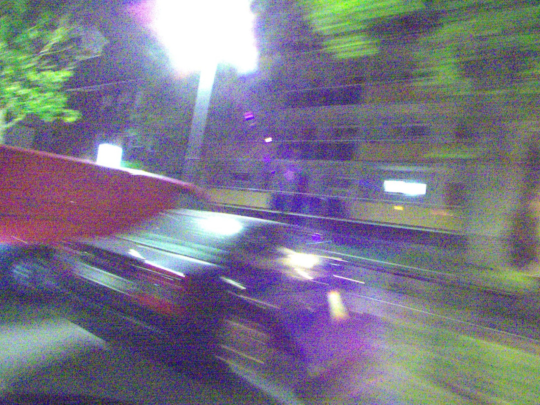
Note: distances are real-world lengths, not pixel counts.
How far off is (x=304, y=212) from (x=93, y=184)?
13178 mm

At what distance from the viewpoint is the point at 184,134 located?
50.5 feet

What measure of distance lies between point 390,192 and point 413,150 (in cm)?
258

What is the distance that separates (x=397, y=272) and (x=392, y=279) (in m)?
0.24

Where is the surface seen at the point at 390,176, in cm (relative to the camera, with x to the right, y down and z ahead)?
(603, -128, 1638)

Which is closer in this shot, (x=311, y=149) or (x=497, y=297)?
(x=497, y=297)

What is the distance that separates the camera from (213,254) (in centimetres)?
472

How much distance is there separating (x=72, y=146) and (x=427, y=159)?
27987mm

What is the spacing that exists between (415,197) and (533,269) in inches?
225

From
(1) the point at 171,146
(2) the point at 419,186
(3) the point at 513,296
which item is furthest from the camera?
(1) the point at 171,146

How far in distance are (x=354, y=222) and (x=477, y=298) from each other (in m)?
8.11

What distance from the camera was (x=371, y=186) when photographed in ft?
55.2

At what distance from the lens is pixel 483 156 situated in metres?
2.94

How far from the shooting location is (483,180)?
9.64 ft

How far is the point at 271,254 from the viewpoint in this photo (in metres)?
3.45

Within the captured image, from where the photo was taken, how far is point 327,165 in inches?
687

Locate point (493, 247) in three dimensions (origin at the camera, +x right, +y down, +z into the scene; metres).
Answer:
(8.09, 1.55, 11.56)

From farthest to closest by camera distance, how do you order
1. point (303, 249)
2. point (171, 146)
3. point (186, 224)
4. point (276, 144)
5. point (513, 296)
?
point (276, 144)
point (171, 146)
point (513, 296)
point (303, 249)
point (186, 224)

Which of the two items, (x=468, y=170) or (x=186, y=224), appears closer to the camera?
(x=468, y=170)

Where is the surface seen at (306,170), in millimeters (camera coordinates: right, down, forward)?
(2095, -1775, 19018)

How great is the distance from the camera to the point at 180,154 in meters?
21.9

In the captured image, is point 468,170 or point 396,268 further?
point 396,268

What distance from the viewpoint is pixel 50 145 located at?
35762 mm
